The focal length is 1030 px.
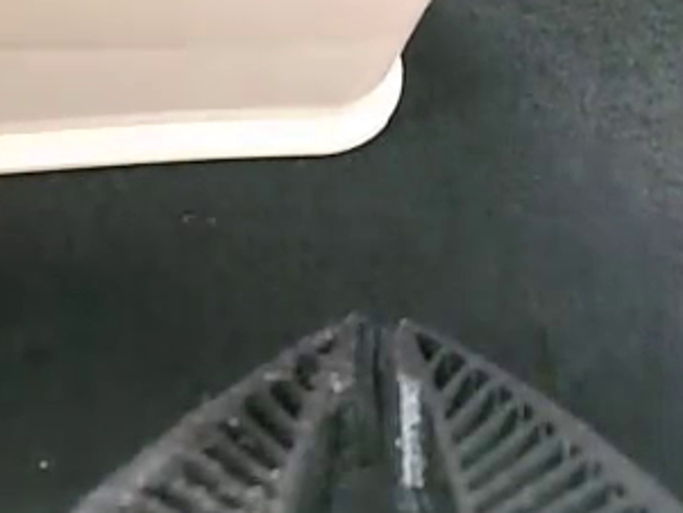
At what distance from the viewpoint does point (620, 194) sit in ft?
0.62

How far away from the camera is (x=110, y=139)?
0.554 feet

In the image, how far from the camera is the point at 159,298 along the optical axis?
16.8cm

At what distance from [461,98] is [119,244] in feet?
0.22

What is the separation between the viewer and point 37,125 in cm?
16.3

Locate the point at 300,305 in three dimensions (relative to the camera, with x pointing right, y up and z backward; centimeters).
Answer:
(-0.7, -0.8, -17.2)

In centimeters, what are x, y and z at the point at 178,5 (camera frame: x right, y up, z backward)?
(-2.1, 3.3, -13.6)

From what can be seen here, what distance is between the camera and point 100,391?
16.3 centimetres

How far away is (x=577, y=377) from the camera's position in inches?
7.00

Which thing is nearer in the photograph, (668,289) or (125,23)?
(125,23)

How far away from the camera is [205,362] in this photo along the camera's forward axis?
16.7 cm

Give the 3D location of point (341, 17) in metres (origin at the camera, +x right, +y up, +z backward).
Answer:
(0.000, 0.034, -0.147)

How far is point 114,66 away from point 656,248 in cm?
10.1

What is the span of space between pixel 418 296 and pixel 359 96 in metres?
0.04

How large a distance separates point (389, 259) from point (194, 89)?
0.144 ft

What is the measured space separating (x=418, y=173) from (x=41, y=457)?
7.5cm

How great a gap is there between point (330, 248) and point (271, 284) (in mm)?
12

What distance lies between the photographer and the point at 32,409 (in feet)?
0.53

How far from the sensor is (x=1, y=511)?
156 mm
